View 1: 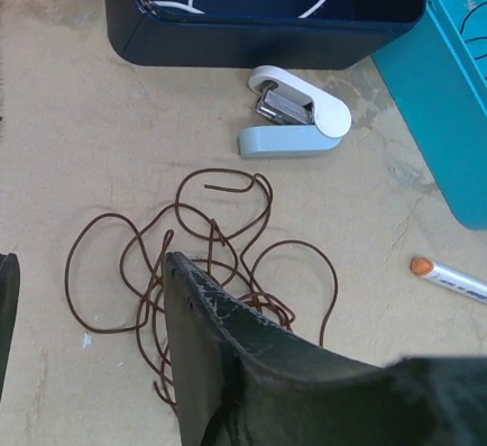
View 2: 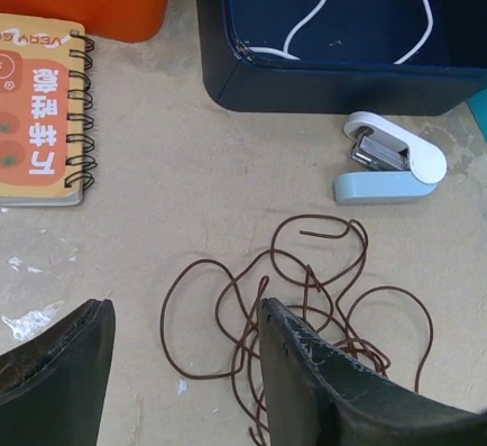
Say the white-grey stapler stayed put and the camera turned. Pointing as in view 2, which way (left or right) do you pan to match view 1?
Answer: right
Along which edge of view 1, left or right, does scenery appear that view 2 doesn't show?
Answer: right
